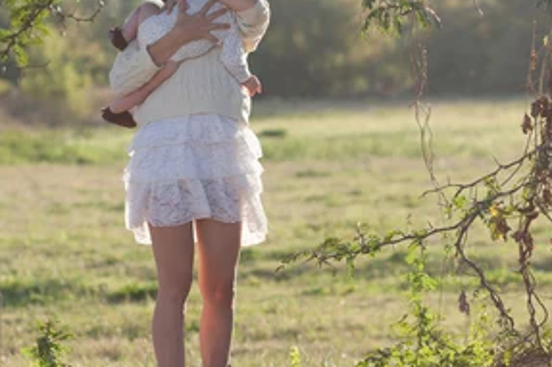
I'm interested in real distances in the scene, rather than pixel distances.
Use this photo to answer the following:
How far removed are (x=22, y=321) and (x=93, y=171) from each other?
33.2 m

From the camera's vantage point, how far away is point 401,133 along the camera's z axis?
236ft

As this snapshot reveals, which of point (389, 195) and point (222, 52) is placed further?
point (389, 195)

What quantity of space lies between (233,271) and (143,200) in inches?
18.2

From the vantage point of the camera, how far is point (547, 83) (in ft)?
38.4

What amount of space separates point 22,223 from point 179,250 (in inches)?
976

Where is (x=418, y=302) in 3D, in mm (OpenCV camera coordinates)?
(599, 502, 12608)

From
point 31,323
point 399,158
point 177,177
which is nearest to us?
point 177,177

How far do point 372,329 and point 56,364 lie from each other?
9.17 m

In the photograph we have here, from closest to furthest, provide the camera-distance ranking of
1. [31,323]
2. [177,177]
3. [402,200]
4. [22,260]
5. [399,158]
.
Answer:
[177,177], [31,323], [22,260], [402,200], [399,158]

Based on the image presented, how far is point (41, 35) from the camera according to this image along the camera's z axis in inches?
556

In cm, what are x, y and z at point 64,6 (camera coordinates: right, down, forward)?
(-105, -88, 1480)

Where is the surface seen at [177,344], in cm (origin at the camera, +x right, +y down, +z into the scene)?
(-37, 62, 1142)

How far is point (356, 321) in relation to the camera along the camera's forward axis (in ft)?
72.2

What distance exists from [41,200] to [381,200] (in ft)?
16.9

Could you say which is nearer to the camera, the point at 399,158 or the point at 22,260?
the point at 22,260

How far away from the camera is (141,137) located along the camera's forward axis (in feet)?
37.6

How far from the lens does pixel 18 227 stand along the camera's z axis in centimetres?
3495

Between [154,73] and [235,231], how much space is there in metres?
0.69

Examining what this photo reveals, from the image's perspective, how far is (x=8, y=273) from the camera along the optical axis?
27.5 meters

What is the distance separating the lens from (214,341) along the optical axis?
454 inches

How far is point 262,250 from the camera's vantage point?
3063cm

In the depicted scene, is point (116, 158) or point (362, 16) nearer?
point (362, 16)
